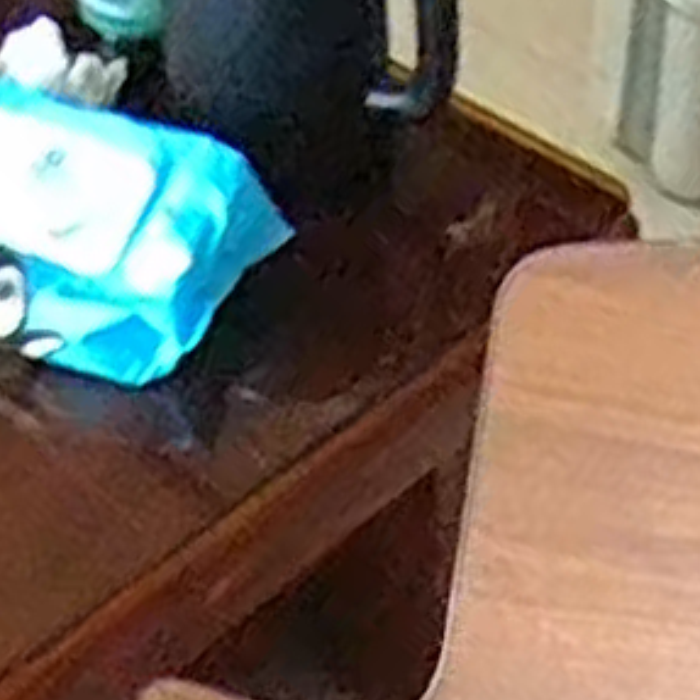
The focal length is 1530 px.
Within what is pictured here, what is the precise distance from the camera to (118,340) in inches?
28.30

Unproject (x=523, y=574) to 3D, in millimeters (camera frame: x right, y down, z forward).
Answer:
(48, 63, 424)

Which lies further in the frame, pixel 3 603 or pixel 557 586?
pixel 3 603

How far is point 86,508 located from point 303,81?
0.25 m

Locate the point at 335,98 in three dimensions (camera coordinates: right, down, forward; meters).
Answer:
(-0.008, -0.133, 0.833)

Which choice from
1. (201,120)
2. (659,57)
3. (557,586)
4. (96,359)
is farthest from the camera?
(659,57)

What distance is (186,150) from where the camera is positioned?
75.2 cm

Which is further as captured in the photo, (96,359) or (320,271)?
(320,271)

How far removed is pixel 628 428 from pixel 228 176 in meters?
0.38

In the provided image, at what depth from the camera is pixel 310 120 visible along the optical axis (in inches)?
33.04

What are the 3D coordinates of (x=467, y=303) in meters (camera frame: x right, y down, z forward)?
(0.065, -0.025, 0.863)

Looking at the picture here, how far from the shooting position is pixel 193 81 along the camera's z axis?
83.2 cm

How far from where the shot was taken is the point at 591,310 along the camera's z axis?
426 millimetres

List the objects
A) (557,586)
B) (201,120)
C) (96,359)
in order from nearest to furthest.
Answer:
(557,586), (96,359), (201,120)

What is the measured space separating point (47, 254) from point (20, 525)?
135 mm

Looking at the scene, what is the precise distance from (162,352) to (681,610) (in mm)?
381

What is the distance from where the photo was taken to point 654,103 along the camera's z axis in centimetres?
152.2

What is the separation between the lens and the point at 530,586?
1.379 ft

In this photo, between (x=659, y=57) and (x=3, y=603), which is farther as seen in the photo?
(x=659, y=57)

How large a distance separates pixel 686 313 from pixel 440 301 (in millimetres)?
464

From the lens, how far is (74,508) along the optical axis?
0.76 metres

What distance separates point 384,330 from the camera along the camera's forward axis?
87.2 cm

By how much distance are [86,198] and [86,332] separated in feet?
0.25
